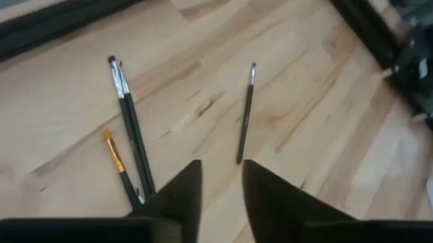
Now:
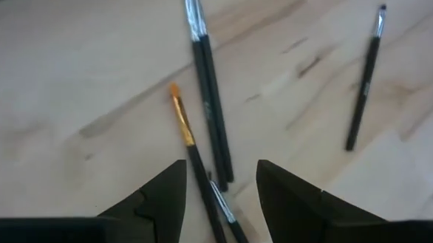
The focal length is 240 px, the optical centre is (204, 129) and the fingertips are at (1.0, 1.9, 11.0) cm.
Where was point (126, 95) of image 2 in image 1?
[71, 141]
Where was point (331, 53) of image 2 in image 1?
[221, 97]
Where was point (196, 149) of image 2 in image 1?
[126, 174]
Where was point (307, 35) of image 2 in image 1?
[203, 87]
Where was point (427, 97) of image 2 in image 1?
[291, 120]
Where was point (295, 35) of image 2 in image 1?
[194, 87]
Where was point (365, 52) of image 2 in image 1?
[244, 96]
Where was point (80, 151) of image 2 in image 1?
[36, 186]
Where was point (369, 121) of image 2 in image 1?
[251, 142]
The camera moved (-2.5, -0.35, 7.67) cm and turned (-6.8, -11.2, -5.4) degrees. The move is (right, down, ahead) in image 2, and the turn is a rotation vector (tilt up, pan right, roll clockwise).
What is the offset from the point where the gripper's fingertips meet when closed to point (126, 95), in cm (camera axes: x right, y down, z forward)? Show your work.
Same point in image 1: (71, 141)
Lens distortion: small
Corrected for the turn = (71, 141) rotated by (6.8, 11.2, 5.4) degrees = (127, 103)
Shift in y = 103 - 95 = 8 px, too small to triangulate
Depth ≈ 15.5 cm
Right of the camera = (x - centre x) * depth / focal length = (126 - 204) * 15.5 / 240 = -5.0 cm
Down from the camera = (y - centre y) * depth / focal length = (95 - 129) * 15.5 / 240 = -2.2 cm
From the fingertips = (right, down, depth) - fingertips = (-5.0, -2.2, 15.5) - (1.0, 1.9, 11.0) = (-6.0, -4.1, 4.5) cm
Would the fingertips close on that exact spot? no
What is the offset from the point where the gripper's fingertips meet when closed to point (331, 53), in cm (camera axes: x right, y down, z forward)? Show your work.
Same point in image 1: (221, 97)
Lens distortion: small
Corrected for the turn = (221, 97) rotated by (6.8, 11.2, 5.4) degrees = (275, 70)
Shift in x = 275 - 331 = -56 px
Pixels from centre = 275 - 204 = 71 px
Depth = (focal length * move right - pixels from centre * move ahead) / shift = (240 * (-2.5) - 71 * 7.67) / (-56) = (-600 - 544.57) / (-56) = -1144.57 / (-56) = 20.4 cm
Right of the camera = (x - centre x) * depth / focal length = (331 - 204) * 20.4 / 240 = 10.8 cm
Down from the camera = (y - centre y) * depth / focal length = (53 - 129) * 20.4 / 240 = -6.5 cm
From the fingertips = (right, down, depth) - fingertips = (10.8, -6.5, 20.4) - (1.0, 1.9, 11.0) = (9.8, -8.4, 9.4) cm
Would the fingertips close on that exact spot? no
